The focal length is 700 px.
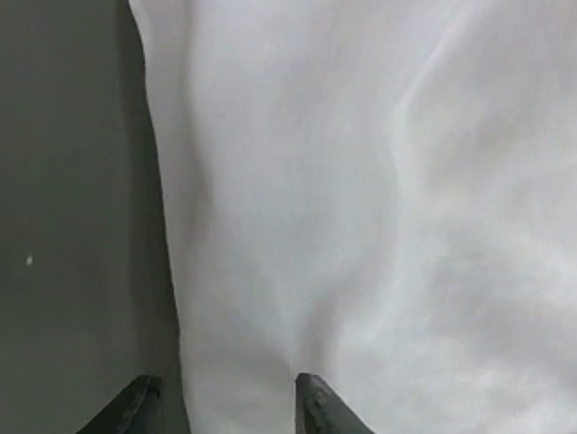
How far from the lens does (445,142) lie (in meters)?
0.162

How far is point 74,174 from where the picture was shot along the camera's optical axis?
0.150 metres

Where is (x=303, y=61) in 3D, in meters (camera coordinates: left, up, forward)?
(-0.003, 0.030, 0.144)

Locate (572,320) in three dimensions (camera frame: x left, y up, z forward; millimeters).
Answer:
(-70, -26, 178)

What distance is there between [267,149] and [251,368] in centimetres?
4.6

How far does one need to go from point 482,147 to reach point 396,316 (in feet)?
0.138

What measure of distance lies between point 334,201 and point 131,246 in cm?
4.6

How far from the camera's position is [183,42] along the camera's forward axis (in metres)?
0.142

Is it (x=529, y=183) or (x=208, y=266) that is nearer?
(x=208, y=266)

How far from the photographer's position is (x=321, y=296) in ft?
0.503

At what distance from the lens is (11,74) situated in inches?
5.67

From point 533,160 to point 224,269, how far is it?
7.6 cm

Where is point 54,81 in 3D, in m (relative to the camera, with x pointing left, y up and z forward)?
(0.049, 0.028, 0.147)

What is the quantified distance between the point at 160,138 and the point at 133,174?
12 millimetres

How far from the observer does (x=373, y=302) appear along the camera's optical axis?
0.519 ft

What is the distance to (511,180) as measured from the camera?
16.6cm

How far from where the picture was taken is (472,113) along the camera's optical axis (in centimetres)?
16.2

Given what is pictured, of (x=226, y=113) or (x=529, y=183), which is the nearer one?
(x=226, y=113)

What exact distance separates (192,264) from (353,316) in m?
0.038

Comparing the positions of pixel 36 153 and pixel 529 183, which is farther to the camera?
pixel 529 183

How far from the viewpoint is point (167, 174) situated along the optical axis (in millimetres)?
149
